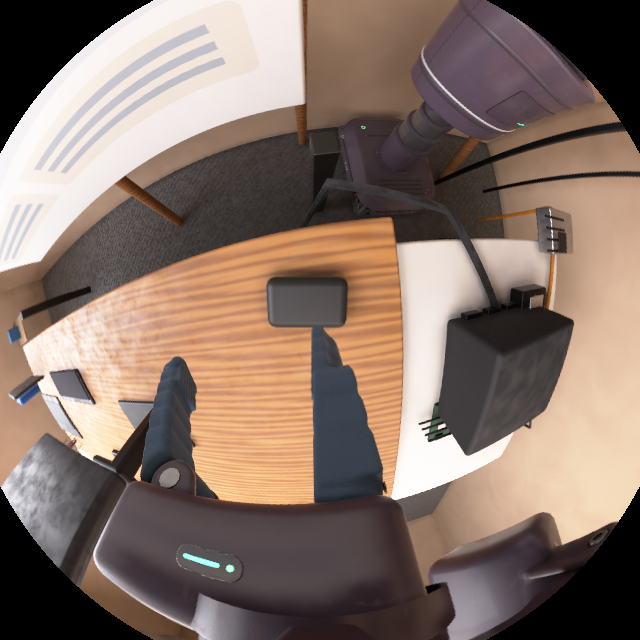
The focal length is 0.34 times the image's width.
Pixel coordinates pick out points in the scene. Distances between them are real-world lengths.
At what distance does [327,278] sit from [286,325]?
0.11 metres

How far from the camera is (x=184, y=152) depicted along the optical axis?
735 millimetres

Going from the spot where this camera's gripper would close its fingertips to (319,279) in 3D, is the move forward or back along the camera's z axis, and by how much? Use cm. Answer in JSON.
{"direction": "forward", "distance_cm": 15.8}

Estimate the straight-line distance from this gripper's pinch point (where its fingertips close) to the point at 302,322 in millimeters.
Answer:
177

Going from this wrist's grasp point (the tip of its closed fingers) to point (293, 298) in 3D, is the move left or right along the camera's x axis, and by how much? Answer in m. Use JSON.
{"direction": "left", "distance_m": 0.038}

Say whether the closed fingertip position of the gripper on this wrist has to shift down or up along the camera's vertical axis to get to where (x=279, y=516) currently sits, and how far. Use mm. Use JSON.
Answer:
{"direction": "down", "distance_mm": 26}

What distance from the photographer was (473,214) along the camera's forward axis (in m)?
1.02

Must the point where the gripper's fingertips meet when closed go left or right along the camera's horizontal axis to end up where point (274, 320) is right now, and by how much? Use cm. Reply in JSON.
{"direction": "left", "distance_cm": 7.2}

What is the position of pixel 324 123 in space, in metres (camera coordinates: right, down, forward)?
(0.024, -1.030, 0.810)

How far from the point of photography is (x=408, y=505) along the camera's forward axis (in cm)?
213.5

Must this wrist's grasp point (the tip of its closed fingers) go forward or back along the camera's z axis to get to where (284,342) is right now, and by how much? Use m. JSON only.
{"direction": "forward", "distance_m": 0.219}

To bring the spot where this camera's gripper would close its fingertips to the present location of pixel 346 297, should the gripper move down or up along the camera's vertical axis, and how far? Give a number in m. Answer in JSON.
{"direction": "up", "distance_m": 0.060}

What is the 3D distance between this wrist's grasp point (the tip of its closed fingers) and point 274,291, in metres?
0.18

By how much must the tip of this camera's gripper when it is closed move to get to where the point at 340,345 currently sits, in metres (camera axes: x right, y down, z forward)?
(0.045, 0.027, 0.225)

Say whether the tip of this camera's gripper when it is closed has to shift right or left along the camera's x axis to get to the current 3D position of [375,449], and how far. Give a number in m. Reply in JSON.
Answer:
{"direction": "right", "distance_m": 0.023}

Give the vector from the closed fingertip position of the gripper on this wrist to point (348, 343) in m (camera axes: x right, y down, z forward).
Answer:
(0.060, 0.023, 0.224)

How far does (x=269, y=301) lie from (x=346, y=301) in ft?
0.42

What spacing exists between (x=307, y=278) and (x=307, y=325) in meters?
0.08

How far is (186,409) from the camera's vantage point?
13.4 cm

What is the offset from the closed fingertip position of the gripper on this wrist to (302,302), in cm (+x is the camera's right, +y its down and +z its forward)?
(-2.4, -5.1, 16.3)
